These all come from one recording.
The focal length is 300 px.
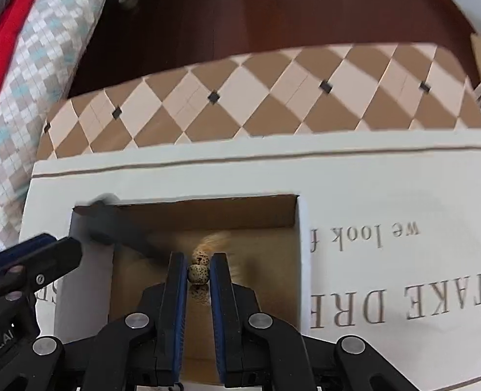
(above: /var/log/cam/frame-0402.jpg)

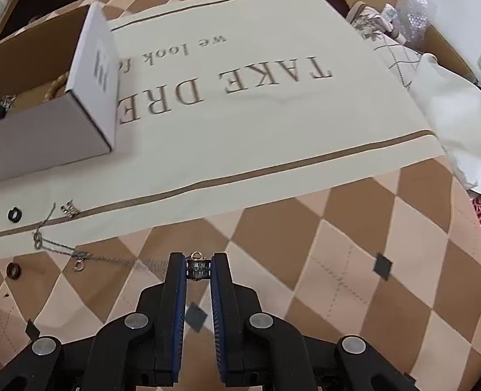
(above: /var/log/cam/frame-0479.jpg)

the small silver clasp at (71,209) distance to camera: 20 centimeters
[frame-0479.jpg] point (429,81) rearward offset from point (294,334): 48 centimeters
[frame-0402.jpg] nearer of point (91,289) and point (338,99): point (91,289)
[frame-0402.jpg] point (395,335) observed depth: 21 centimeters
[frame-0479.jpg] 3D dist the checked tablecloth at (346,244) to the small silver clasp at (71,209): 20 centimeters
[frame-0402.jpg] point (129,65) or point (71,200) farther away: point (129,65)
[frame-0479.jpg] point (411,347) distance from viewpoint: 15 centimeters
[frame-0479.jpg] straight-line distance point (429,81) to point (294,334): 70 centimeters
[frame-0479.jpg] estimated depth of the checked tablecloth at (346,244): 18 centimeters
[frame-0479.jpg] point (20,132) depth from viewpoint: 17 centimeters
